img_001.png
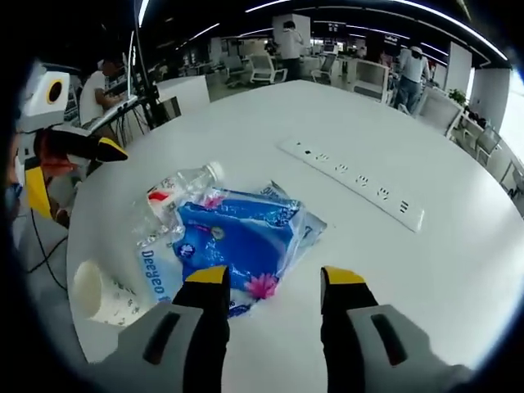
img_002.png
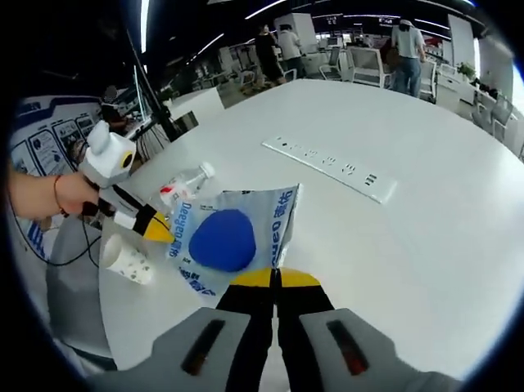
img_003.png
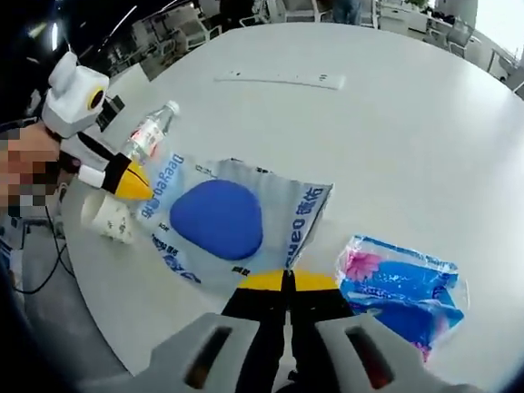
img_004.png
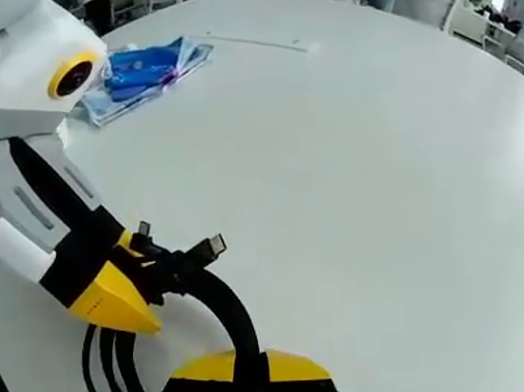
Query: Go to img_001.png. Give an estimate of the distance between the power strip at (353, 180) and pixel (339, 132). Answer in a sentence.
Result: They're about 169 millimetres apart.
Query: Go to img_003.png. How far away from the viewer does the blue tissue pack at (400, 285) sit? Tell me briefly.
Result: Roughly 116 millimetres.
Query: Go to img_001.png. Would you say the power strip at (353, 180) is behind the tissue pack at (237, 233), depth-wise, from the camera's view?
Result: yes
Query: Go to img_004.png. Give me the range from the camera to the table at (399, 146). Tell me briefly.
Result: Estimated at 248 millimetres.
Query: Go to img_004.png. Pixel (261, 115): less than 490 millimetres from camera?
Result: yes
